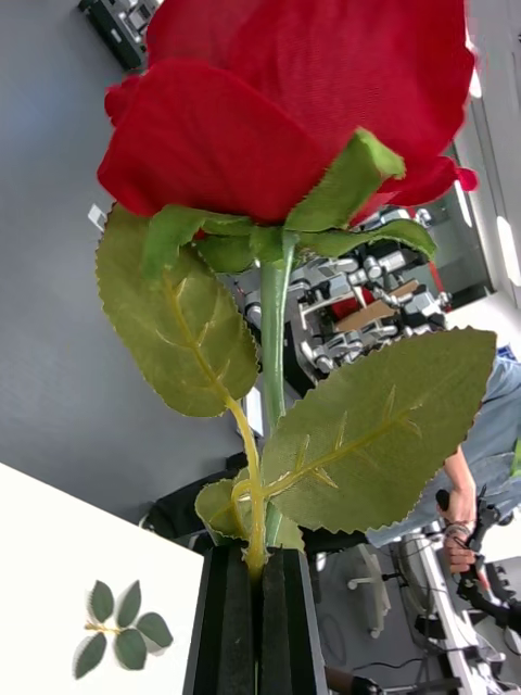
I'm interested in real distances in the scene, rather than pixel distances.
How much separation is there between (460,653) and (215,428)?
1.684m

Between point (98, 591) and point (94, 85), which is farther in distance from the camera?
point (94, 85)

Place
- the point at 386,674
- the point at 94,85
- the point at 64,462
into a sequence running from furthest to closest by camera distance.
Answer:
1. the point at 386,674
2. the point at 94,85
3. the point at 64,462

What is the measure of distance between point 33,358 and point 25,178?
87.8cm

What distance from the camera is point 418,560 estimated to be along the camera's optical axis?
8.882ft

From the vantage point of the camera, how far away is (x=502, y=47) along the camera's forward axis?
3.626 m

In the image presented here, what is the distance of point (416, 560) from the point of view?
2.757 metres

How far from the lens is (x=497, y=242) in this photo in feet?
16.954

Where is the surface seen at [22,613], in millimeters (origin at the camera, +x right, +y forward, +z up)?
(-234, 417, -263)

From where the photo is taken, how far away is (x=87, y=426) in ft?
5.192

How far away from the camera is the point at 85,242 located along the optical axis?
2023 mm

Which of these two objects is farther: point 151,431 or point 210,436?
point 210,436

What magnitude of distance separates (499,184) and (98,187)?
4363mm

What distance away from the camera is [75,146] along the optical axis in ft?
7.506

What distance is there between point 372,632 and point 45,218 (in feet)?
11.454

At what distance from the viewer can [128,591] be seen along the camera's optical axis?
53.4 cm

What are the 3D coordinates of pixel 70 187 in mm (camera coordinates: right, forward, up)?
(-932, 2095, 796)
